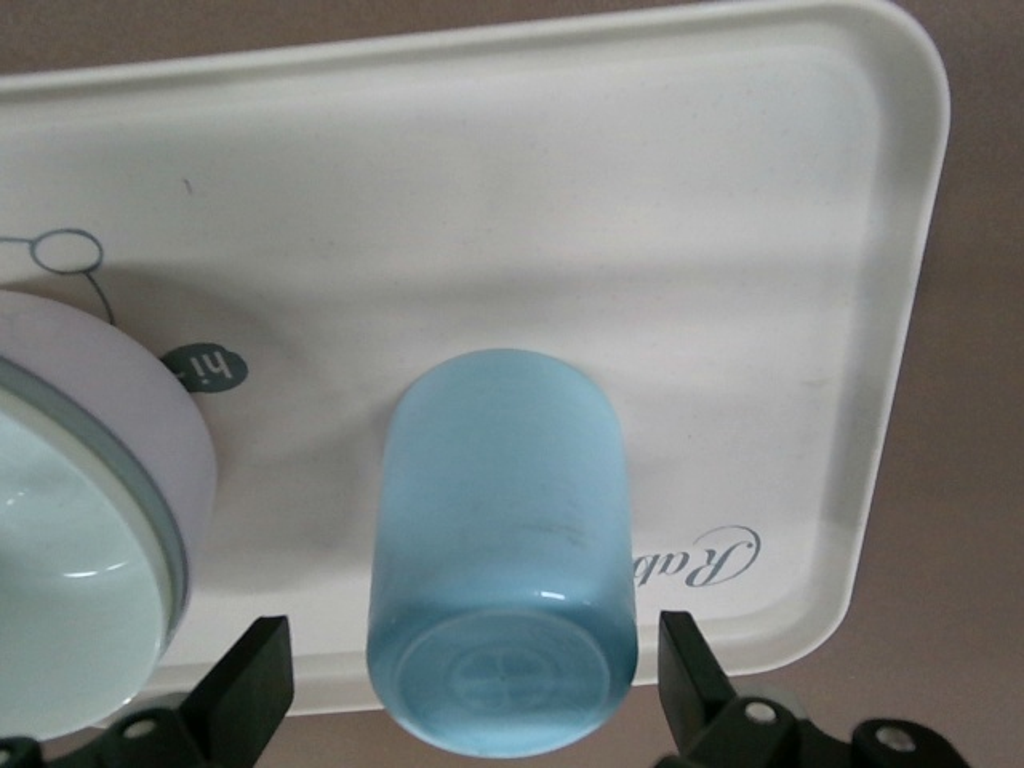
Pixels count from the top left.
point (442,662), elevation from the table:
8.4cm
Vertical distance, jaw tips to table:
4.9cm
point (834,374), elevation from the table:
0.0cm
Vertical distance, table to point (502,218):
0.0cm
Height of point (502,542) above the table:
7.3cm
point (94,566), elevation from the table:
1.8cm
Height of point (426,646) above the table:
8.4cm
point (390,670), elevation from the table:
8.3cm
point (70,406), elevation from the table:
4.9cm
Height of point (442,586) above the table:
8.0cm
